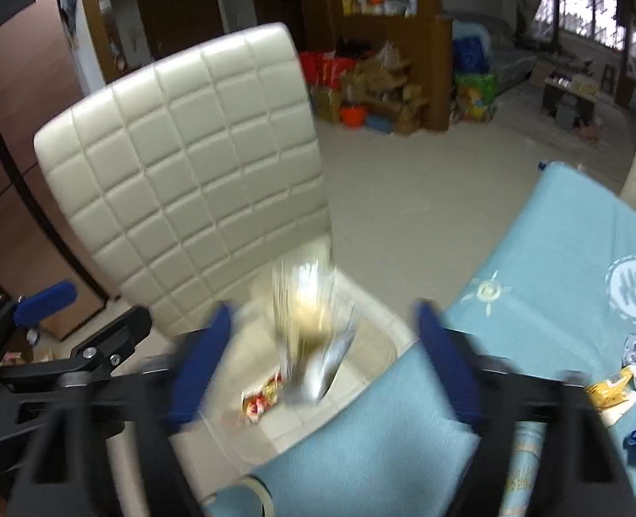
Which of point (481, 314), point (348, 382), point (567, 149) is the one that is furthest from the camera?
point (567, 149)

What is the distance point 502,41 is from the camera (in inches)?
115.40

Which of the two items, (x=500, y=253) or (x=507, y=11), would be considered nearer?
(x=500, y=253)

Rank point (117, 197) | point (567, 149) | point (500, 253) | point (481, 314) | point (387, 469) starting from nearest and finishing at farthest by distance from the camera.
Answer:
1. point (387, 469)
2. point (481, 314)
3. point (500, 253)
4. point (117, 197)
5. point (567, 149)

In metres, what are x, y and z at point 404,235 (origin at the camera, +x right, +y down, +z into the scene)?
(0.396, -0.102, 1.327)

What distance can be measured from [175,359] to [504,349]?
229mm

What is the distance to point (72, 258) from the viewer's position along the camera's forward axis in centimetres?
98.6

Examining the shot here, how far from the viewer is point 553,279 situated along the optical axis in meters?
0.227

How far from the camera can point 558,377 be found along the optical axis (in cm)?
16.8

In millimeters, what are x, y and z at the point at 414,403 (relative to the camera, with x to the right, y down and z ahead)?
(68, 105, 189)

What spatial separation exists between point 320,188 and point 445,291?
2.709ft

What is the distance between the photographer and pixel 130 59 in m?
2.438

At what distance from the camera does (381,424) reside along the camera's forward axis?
182mm

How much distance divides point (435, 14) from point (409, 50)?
33.9 cm

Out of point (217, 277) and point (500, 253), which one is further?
point (217, 277)

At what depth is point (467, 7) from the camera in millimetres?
2569

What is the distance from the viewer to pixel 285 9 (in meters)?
2.419

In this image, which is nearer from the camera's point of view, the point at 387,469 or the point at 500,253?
the point at 387,469

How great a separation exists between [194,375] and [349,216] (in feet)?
4.638

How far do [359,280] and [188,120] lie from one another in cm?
97.2

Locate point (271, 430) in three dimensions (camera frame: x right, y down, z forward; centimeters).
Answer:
(-7.5, 27.9, 42.0)

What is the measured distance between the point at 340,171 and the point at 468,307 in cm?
160.4

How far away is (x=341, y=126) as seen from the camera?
7.052 feet
